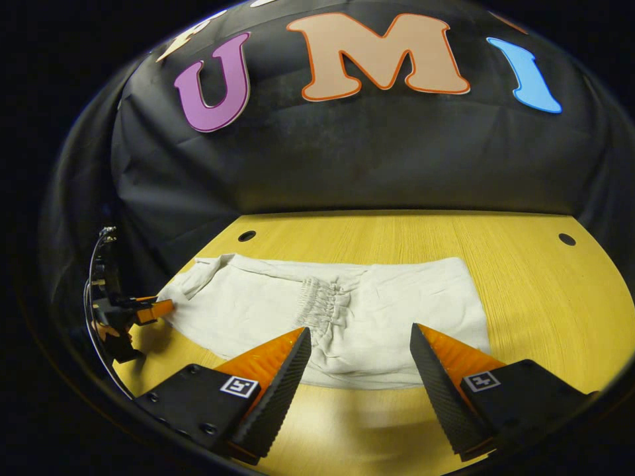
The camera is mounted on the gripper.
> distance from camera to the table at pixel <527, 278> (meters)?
0.222 m
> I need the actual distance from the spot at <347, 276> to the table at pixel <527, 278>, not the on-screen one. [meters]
0.328 m
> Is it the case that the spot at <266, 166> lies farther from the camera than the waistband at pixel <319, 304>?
yes
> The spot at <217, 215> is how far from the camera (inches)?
27.4 in
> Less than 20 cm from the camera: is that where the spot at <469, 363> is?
yes
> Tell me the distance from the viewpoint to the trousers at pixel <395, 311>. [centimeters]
25.3 cm
